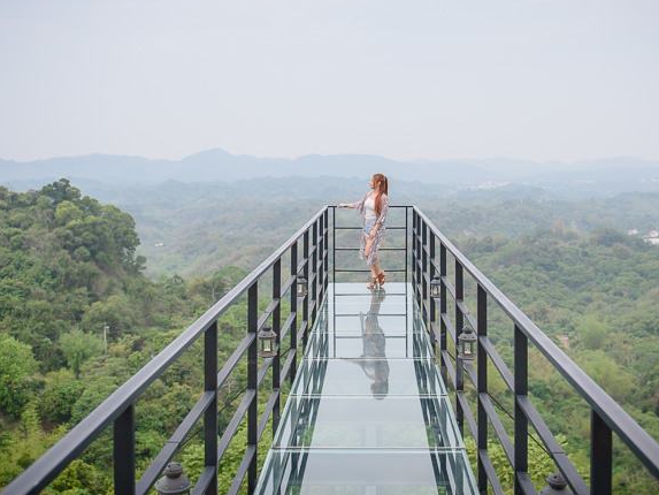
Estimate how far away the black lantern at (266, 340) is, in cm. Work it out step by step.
Opposite edges: (267, 325), (267, 359)
Physical size ~ 17.2 cm
Size in pixels = 359 - 325 = 34 px
Focal length ~ 680 px
Distance from the camera = focal length * physical size / size in pixels = 680 * 17.2 / 34 = 344.0 cm
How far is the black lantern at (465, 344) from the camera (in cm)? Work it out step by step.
Opposite edges: (467, 326), (466, 361)
Physical size ~ 18.4 cm
Size in pixels = sqrt((467 - 466)**2 + (361 - 326)**2) = 35 px
Distance from the camera = focal length * physical size / size in pixels = 680 * 18.4 / 35 = 357.5 cm
